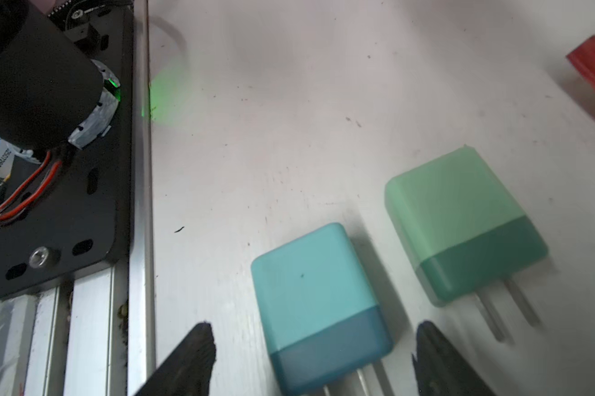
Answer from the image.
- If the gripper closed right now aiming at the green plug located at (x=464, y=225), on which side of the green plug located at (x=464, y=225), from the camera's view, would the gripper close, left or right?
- left
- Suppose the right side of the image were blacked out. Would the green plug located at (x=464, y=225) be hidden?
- yes
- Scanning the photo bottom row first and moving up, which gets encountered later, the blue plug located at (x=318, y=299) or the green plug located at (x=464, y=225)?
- the green plug
